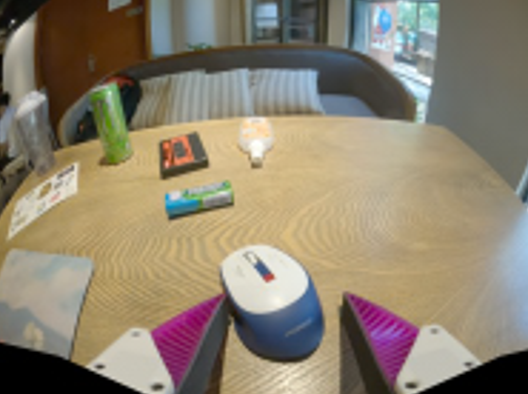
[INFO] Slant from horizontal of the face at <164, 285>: 0°
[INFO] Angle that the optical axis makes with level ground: 38°
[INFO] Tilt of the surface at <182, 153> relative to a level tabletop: 1°
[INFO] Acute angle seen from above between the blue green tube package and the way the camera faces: 76°
